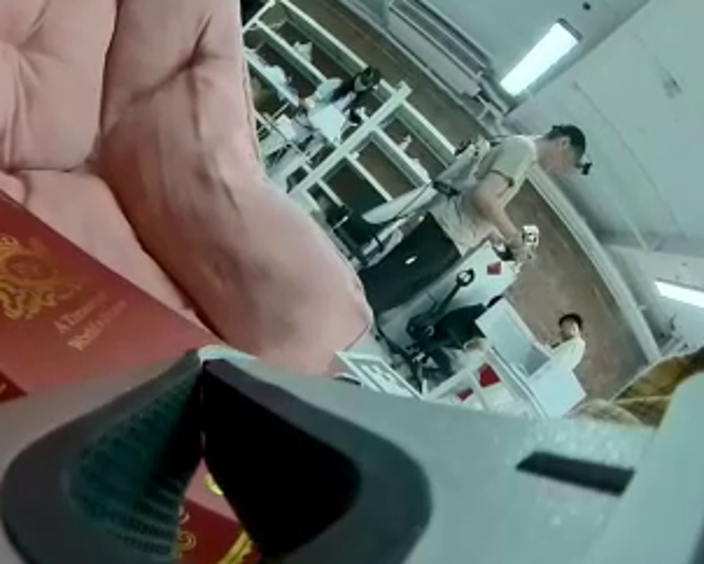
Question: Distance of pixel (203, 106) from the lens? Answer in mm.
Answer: 363 millimetres.

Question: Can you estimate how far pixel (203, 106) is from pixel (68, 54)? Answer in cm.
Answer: 18.0 centimetres.

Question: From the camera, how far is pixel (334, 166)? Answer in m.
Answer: 3.816 metres.

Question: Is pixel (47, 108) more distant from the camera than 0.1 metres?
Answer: Yes.

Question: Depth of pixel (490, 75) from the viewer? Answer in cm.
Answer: 360.4 centimetres.

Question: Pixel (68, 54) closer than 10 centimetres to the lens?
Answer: No.

